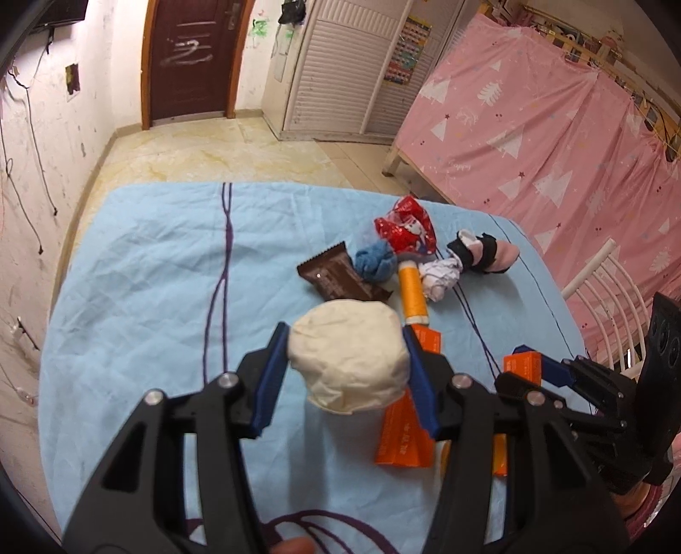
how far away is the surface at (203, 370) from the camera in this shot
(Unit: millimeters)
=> ~127 mm
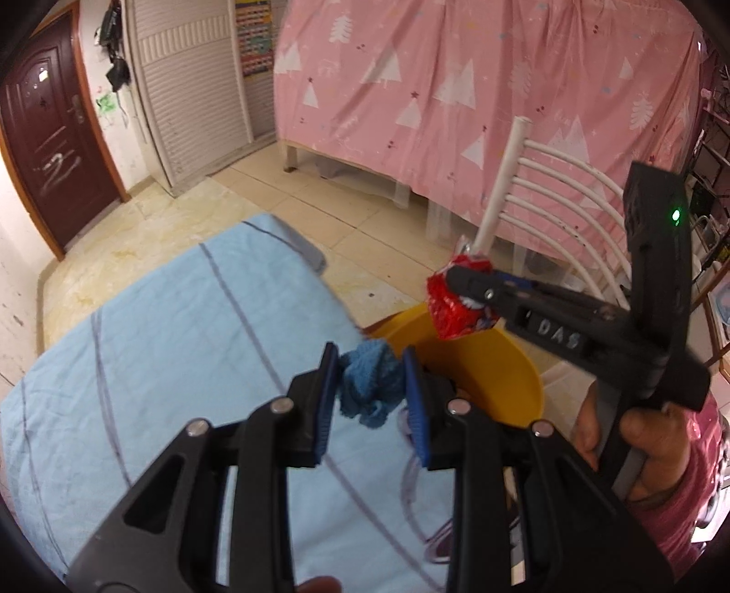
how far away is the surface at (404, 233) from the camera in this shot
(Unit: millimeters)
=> ~1401 mm
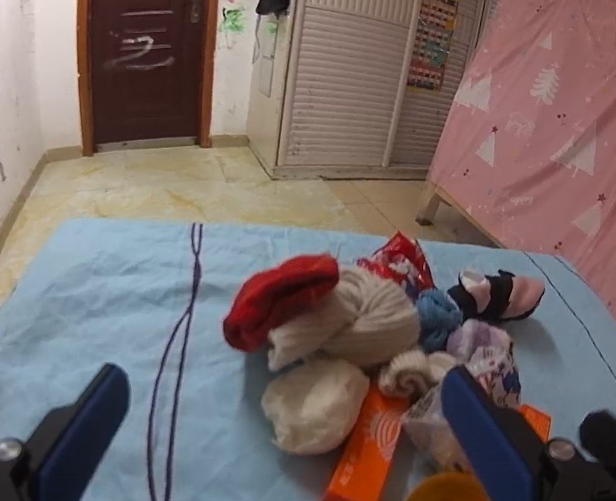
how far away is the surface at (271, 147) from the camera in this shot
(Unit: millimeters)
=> ~2177 mm
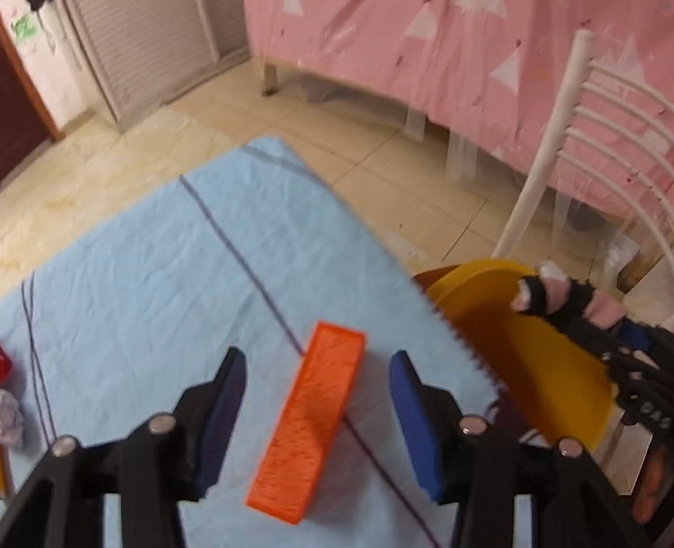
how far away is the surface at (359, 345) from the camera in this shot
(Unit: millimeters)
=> ~152 mm
